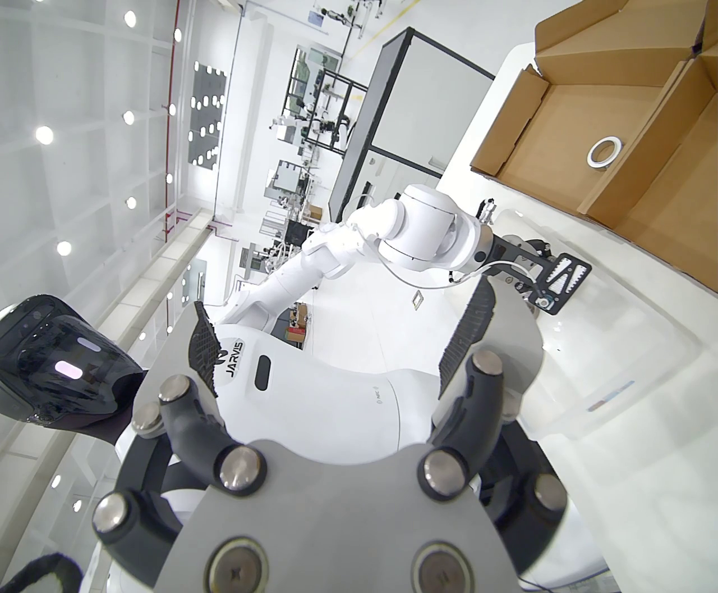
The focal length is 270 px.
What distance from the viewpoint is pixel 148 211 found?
16.652 feet

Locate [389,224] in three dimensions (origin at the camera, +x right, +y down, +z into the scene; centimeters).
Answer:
(5.4, -7.8, 33.2)

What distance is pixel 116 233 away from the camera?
4441 millimetres

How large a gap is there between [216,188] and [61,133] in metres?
2.596

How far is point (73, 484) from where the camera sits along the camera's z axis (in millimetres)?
3621

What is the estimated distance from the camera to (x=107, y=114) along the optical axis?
3.610 meters

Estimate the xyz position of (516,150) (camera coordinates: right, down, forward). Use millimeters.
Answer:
(376, -300, 561)

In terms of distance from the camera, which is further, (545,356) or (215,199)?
(215,199)

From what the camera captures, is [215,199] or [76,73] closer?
[76,73]

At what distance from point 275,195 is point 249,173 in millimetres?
1434

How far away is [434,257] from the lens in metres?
0.367

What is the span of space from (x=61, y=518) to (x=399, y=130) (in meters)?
6.309

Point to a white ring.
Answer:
[603,151]

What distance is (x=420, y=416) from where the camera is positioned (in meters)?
0.482

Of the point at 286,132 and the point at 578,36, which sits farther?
the point at 286,132

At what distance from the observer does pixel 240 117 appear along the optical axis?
4840 millimetres

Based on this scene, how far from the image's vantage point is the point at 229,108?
4756mm

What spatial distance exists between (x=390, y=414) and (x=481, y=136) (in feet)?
2.395
